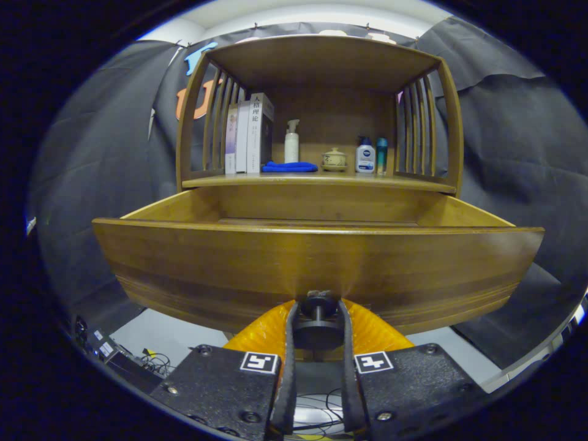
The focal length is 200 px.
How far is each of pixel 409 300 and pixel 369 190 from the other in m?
0.305

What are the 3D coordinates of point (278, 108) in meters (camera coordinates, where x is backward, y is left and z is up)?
(-0.576, 0.067, 0.441)

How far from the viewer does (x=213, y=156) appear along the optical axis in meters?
0.469

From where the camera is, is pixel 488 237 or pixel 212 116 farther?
pixel 212 116

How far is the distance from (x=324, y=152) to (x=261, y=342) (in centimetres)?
63.3

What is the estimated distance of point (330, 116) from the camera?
566 mm

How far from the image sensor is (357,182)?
306 mm

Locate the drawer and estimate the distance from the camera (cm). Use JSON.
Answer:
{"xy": [316, 264], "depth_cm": 13.2}

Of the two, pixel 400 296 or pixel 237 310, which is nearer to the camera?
pixel 400 296

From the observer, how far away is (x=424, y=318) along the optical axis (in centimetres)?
13.9

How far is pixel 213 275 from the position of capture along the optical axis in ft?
0.481

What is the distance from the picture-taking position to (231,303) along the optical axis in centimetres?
15.4

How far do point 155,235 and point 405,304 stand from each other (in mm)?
232

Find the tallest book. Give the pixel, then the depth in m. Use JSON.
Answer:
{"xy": [255, 131], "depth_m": 0.469}

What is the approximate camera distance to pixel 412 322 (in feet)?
0.465

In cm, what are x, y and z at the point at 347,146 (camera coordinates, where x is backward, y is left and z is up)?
(-59.2, -16.9, 28.4)

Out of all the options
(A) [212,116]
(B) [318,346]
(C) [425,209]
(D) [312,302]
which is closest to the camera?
(B) [318,346]

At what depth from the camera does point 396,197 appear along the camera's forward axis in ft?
1.274

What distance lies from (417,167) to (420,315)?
0.459m
